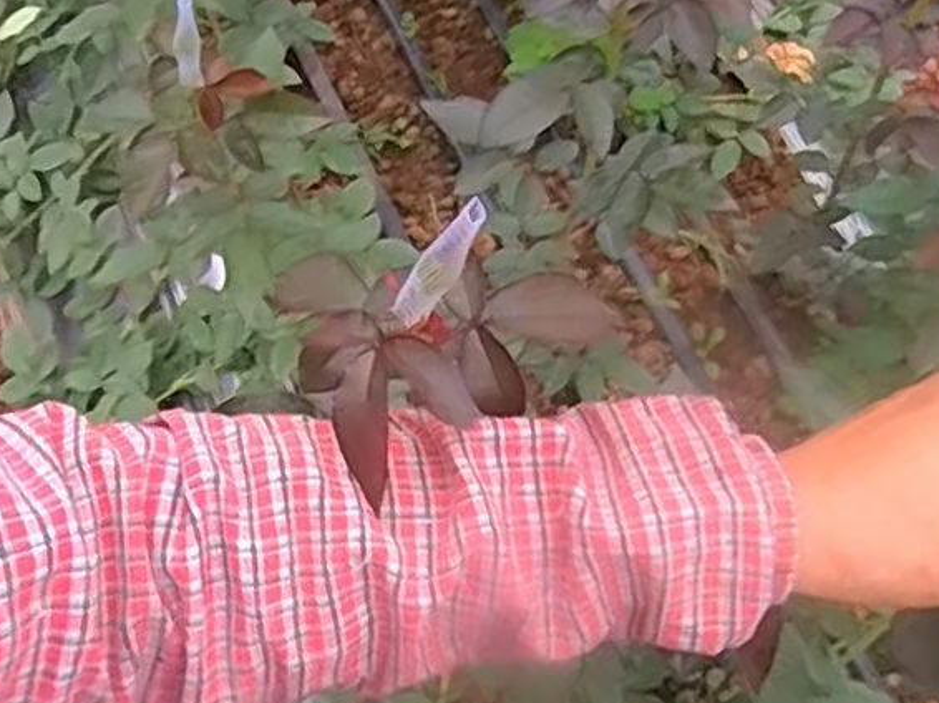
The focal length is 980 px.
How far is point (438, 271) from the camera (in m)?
0.298
